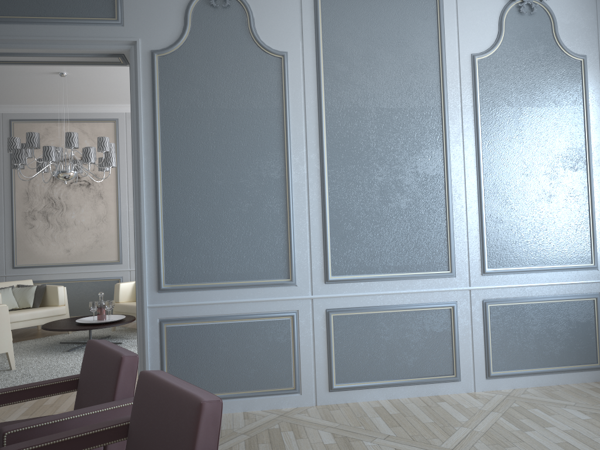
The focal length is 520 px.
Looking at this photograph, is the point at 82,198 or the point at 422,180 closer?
the point at 422,180

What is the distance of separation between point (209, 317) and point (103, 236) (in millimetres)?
3940

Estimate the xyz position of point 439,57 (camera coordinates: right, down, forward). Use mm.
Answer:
(902, -1029, 3366)

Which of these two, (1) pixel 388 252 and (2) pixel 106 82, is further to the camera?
(2) pixel 106 82

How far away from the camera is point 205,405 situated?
1.39 m

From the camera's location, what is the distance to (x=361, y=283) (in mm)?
3238

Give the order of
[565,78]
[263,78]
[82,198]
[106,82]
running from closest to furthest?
[263,78], [565,78], [106,82], [82,198]

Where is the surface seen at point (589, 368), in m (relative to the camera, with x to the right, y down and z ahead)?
(1.90, 1.01, 3.42)

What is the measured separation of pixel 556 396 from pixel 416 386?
0.84 meters

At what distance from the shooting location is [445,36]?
3371mm

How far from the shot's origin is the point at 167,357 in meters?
3.06

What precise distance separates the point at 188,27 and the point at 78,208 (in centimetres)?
409

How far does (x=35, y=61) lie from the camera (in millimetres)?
3233

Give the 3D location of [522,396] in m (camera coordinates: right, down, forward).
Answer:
(1.37, 1.11, 3.19)

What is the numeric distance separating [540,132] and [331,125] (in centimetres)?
141

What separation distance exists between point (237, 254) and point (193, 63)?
1182 millimetres

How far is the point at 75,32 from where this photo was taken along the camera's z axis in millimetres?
3051

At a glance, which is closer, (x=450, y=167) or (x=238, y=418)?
(x=238, y=418)

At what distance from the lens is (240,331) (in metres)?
3.12

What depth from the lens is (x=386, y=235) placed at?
3271mm

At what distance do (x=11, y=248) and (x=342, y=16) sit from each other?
17.0 feet

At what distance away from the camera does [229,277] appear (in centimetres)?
313

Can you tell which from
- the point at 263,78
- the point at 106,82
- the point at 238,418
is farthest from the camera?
the point at 106,82
